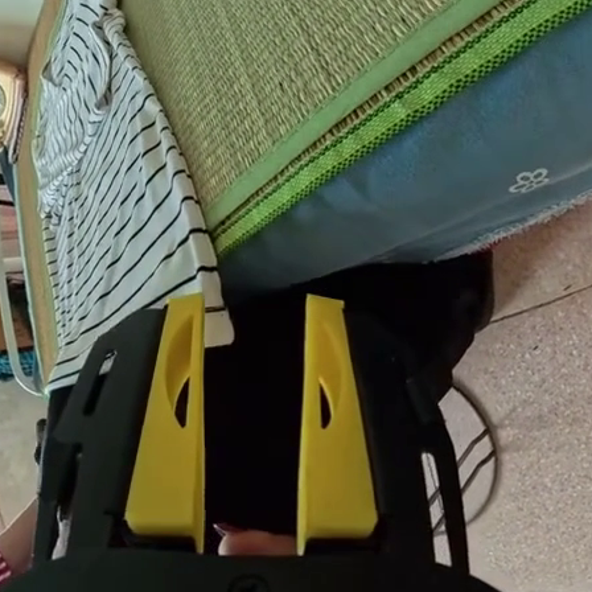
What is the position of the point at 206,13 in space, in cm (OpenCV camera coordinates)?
(-5.1, -17.9, 18.9)

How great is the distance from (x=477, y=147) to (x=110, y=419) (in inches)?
5.48

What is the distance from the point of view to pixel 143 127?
0.24 m

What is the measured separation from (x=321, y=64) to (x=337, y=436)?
13.9 cm

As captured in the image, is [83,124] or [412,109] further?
[83,124]

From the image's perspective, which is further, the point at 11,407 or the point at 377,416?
the point at 11,407

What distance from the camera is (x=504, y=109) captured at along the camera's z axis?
0.10m

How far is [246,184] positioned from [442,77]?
0.10m

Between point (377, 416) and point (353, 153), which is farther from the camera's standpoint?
point (353, 153)

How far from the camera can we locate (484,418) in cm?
56.0

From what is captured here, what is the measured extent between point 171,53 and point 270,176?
0.15 metres

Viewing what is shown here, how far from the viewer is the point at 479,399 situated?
56.4 centimetres

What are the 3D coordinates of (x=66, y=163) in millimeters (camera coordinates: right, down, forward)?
(-296, -177, 404)

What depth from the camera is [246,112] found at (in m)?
0.17

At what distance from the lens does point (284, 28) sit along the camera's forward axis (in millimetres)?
148

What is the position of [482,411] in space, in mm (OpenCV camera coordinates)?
(316, 189, 559)

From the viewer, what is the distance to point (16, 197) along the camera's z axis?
90.7 cm

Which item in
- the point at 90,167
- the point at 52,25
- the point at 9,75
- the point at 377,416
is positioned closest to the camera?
the point at 377,416

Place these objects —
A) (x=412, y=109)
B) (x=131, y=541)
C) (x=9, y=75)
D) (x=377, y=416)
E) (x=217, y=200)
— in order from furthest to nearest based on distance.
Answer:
(x=9, y=75) → (x=217, y=200) → (x=412, y=109) → (x=377, y=416) → (x=131, y=541)

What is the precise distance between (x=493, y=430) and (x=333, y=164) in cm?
58.5

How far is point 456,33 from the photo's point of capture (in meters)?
0.10

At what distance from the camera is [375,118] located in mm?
125

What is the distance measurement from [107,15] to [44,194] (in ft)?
1.16
